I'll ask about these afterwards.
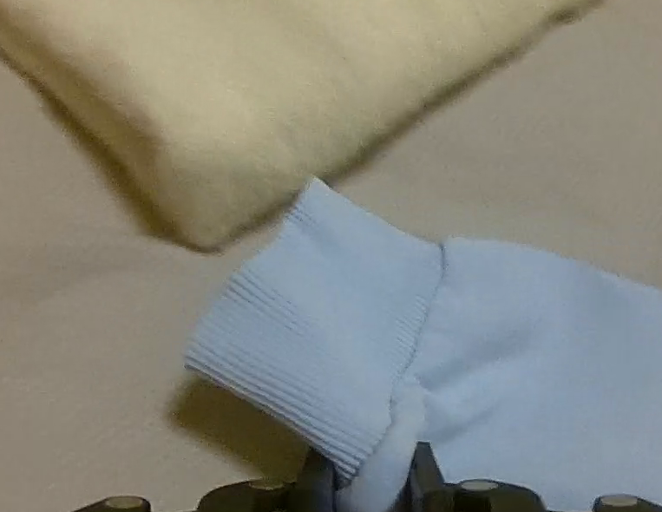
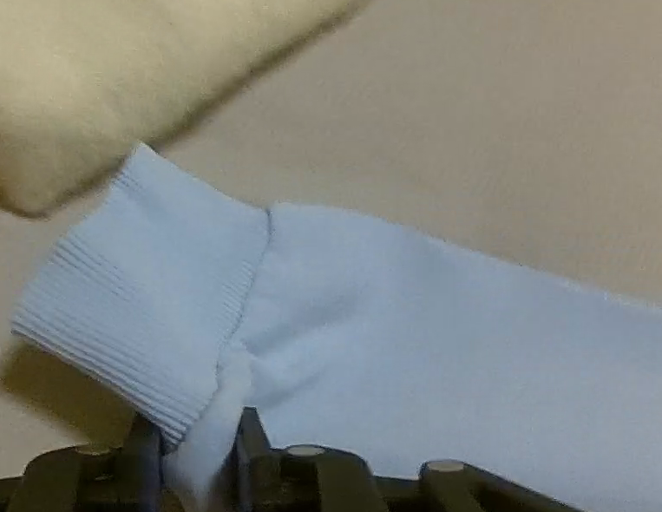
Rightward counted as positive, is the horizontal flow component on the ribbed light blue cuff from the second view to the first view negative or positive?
Positive.
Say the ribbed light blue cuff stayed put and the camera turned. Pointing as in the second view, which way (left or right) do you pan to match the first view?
Left.
